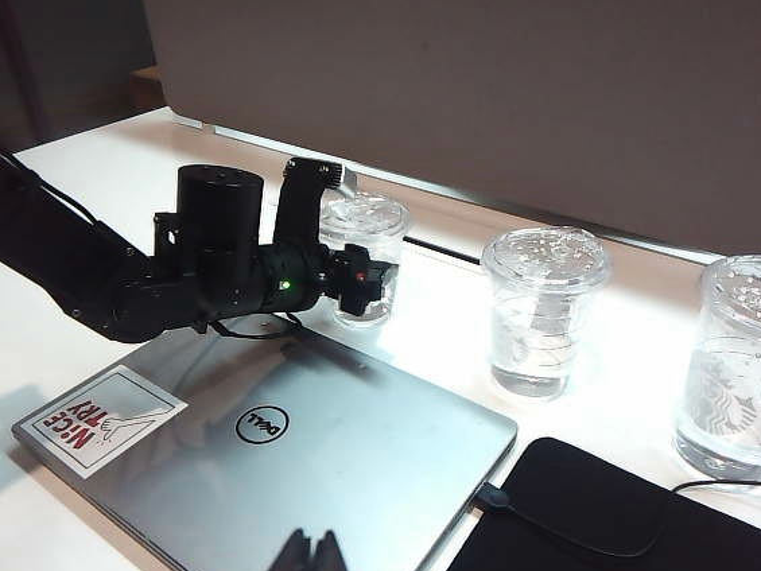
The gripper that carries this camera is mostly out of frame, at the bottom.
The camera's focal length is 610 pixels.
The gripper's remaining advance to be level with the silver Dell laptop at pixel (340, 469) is 10 in.
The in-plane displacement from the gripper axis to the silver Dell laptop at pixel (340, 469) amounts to 1 in to the left and 9 in down.
